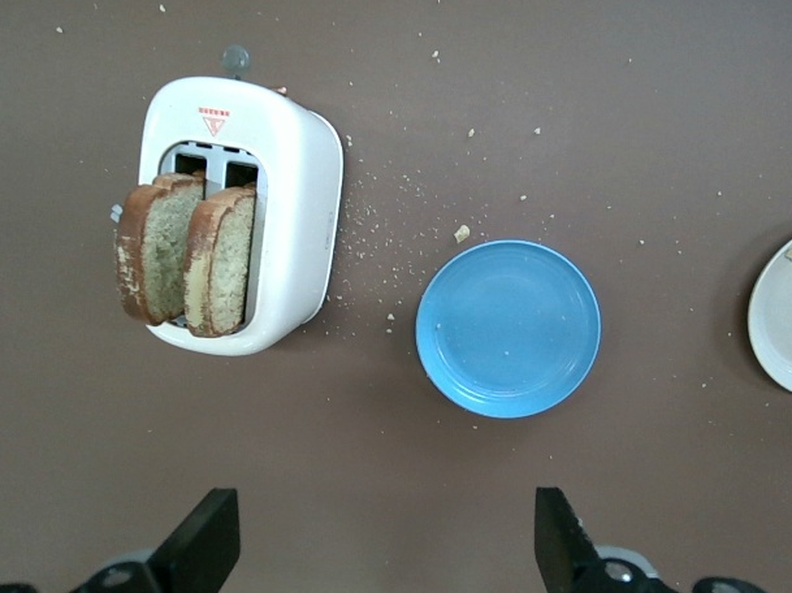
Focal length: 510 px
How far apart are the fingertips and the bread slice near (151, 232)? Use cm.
27.4
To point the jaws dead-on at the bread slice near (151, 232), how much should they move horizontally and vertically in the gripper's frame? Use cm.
left 17.4, up 9.8
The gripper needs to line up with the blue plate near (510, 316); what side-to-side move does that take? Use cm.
right 10.9
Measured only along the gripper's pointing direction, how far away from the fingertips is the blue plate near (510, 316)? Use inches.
15.7
